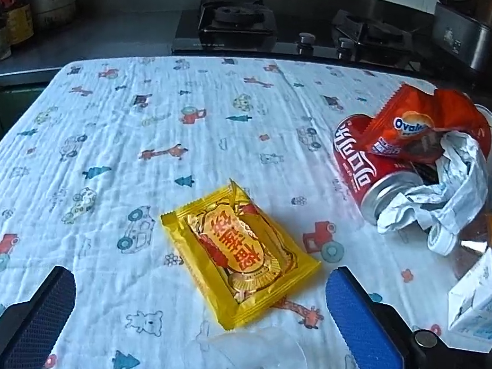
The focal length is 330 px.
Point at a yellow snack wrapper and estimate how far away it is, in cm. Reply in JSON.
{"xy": [240, 257], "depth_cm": 23.6}
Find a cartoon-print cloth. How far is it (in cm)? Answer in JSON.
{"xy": [120, 142], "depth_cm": 37.1}
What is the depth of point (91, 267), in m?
0.241
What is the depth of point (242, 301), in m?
0.214
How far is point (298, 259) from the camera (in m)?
0.222
